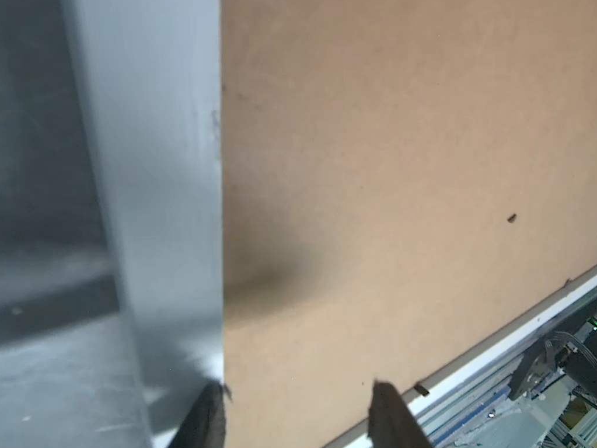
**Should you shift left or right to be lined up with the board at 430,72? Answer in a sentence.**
The board at 430,72 is positioned to the gripper's right.

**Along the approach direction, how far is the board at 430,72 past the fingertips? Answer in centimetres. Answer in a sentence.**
The board at 430,72 lies ahead of the gripper tips, along the gripper axis, by 4.0 centimetres.

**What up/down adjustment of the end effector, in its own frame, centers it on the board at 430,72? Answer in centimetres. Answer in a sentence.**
Looking through the wrist camera, the vertical separation between the gripper's forward line and the board at 430,72 is 6.7 centimetres up.

